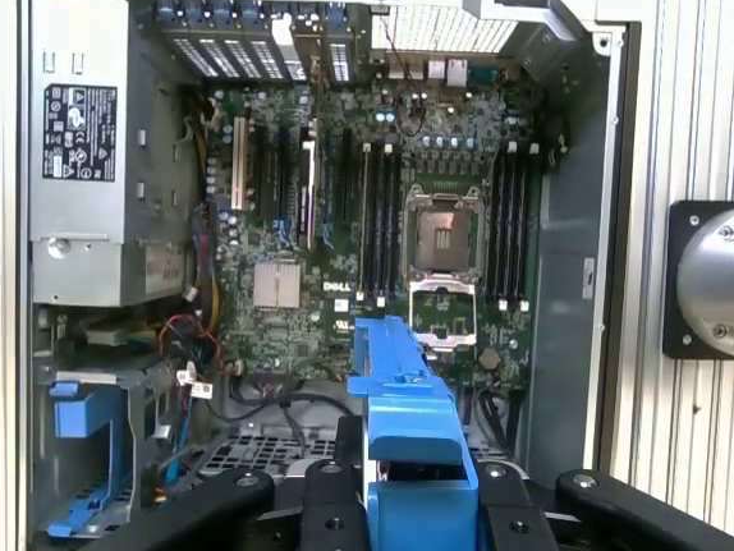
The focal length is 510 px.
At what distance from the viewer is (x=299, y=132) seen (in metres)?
0.492

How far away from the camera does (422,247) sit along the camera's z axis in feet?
1.624

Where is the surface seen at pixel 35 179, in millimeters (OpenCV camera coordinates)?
(-230, -67, 343)

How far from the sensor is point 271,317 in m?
0.500

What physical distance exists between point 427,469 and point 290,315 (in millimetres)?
402

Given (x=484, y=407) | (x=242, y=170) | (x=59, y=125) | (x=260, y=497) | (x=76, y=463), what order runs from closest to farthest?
(x=260, y=497) < (x=59, y=125) < (x=76, y=463) < (x=242, y=170) < (x=484, y=407)

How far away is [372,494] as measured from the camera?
101 mm

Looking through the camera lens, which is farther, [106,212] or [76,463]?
[76,463]

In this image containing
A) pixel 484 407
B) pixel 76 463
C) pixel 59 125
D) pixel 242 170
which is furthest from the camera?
pixel 484 407

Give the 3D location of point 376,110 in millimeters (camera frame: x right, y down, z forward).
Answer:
(9, -159, 490)

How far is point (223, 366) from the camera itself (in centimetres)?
49.7

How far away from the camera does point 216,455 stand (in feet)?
1.512

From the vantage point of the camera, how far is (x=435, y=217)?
1.622ft

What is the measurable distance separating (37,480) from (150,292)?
0.528 feet

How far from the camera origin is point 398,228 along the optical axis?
1.620 feet

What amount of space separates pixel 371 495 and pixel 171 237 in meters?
0.381

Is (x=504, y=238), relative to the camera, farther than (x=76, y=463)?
Yes

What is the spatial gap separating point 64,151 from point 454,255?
0.338 metres

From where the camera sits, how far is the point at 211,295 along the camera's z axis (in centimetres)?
43.4

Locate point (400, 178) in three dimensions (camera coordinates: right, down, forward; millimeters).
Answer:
(33, -94, 492)

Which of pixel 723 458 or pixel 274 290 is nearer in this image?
pixel 274 290

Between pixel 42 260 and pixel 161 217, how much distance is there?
0.094 metres
